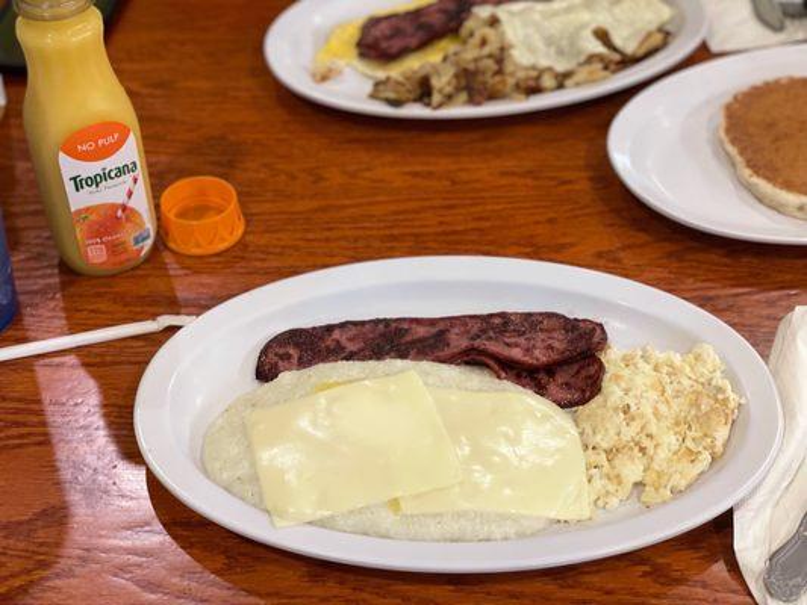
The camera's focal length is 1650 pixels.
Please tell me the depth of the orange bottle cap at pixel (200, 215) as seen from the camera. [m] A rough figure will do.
0.90 meters

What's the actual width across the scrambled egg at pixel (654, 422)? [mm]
84 millimeters

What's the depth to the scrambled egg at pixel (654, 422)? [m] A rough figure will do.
0.72 meters

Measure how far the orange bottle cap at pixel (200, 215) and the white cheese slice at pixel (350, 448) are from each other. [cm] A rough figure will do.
24 centimeters

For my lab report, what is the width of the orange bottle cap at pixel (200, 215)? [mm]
42 millimeters

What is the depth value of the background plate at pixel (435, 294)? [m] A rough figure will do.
0.82 meters

